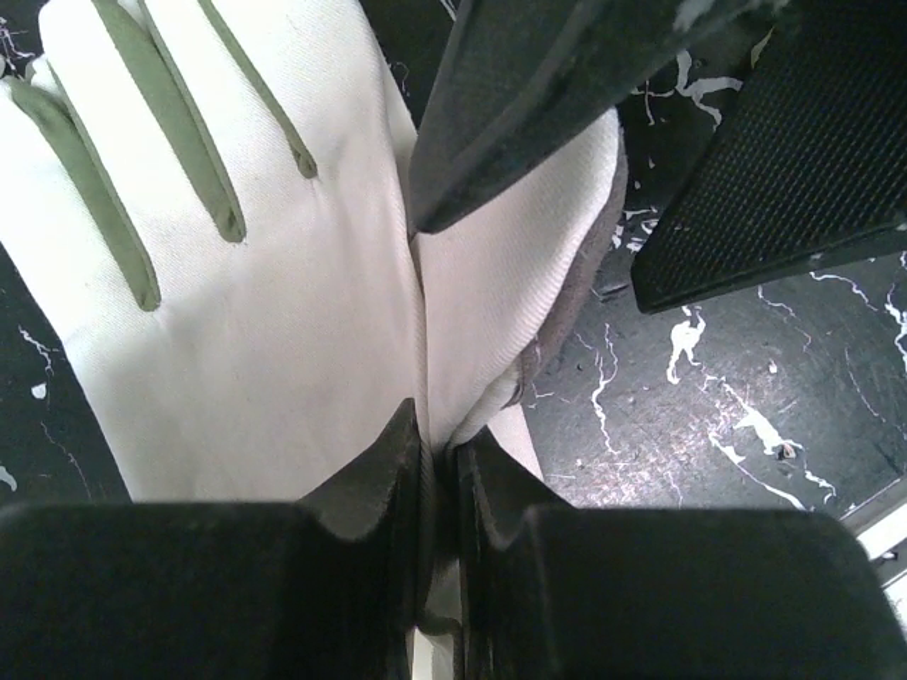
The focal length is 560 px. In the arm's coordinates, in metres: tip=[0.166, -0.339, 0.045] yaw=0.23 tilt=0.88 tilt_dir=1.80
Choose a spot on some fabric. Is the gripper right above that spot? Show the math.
Fabric: pixel (288, 339)
Where the gripper would land: (441, 402)
Error right in the picture ≈ -0.052 m
Error up in the picture ≈ 0.020 m
Picture right, in the arm's axes = (cos(yaw), sin(yaw)) = (cos(0.23), sin(0.23)) = (0.974, 0.228)
Picture up, in the arm's axes = (-sin(yaw), cos(yaw)) = (-0.228, 0.974)
Move = error right * picture right + error up * picture up = -0.052 * (0.974, 0.228) + 0.020 * (-0.228, 0.974) = (-0.055, 0.008) m
Target = tip + move = (0.166, -0.339) + (-0.055, 0.008) = (0.111, -0.331) m
Length of the move = sqrt((-0.055)^2 + 0.008^2) = 0.056 m
Lined up (within 0.02 m)? 0.056 >= 0.02, so no
